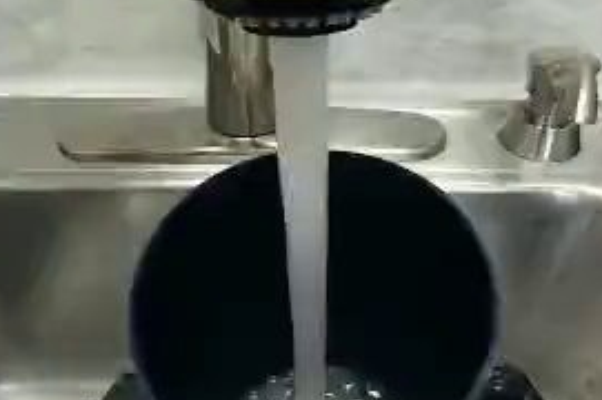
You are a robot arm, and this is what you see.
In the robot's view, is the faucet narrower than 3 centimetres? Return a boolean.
false
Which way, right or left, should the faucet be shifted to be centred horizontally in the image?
left
